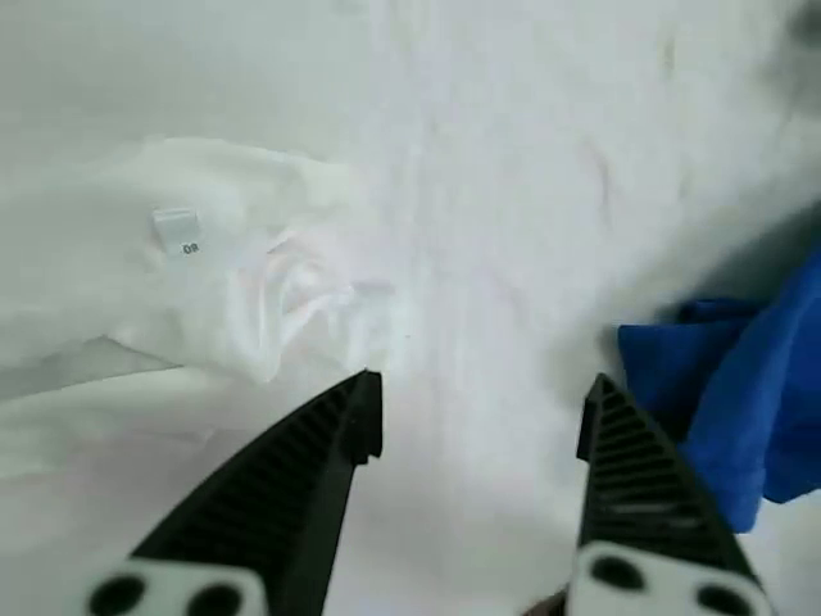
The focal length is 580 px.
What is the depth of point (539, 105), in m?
0.19
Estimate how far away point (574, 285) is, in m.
0.21
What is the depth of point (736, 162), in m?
0.20
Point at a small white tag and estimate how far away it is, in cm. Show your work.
Position in the image: (177, 225)
Endpoints: (175, 210), (178, 254)
Apparent size = √((178 - 175)² + (254 - 210)²) = 44 px
Actual size ≈ 1.5 cm
Depth = focal length × actual size / apparent size = 580 × 1.5 / 44 = 19.8 cm
